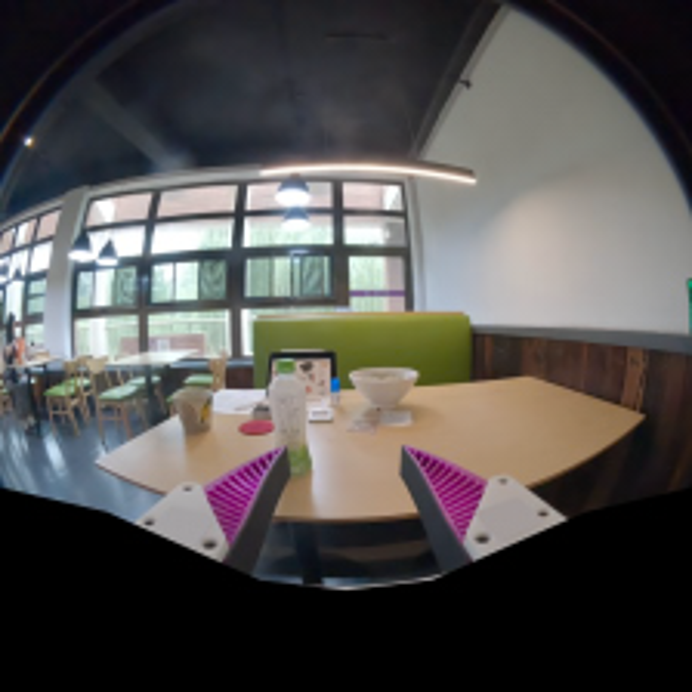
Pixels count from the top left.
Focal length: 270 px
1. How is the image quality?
Slightly blurry, with fisheye distortion and dark edges.
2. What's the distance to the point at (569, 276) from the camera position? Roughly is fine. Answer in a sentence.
From the lens, the point at (569, 276) is about 0.9 meters away.
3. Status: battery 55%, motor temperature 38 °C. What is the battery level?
The battery level is 55%.
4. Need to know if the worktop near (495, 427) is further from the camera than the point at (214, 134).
Nope.
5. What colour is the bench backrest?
The bench backrest is green.
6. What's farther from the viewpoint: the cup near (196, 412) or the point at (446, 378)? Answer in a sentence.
Between the cup near (196, 412) and the point at (446, 378), the one lying at greater depth is the point at (446, 378).
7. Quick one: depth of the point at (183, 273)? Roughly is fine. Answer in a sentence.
The range from the camera to the point at (183, 273) is 3.0 meters.
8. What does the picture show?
A gripper faces a wooden table holding a bottle, a bowl and a paper cup in what looks like a restaurant with large windows.
